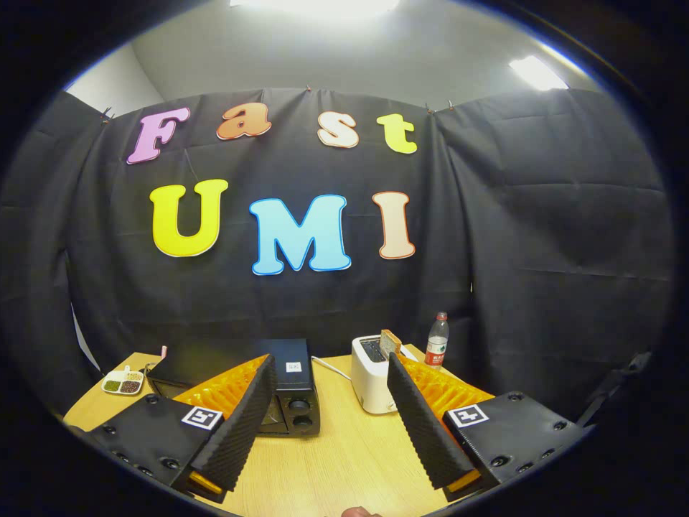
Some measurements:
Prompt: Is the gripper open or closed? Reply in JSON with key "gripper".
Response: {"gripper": "open"}

Prompt: Any idea how far the surface at 401,212 is from the black toaster oven seen at 293,392?
Response: 35.1 in

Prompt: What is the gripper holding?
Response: nothing

Prompt: What distance is there between the white toaster seen at 370,373 and the plastic bottle seen at 437,339?
Response: 11.6 in

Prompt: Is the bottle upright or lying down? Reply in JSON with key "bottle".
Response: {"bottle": "upright"}

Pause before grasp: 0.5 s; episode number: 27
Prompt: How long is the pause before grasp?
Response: The pause before grasp is 0.5 s.

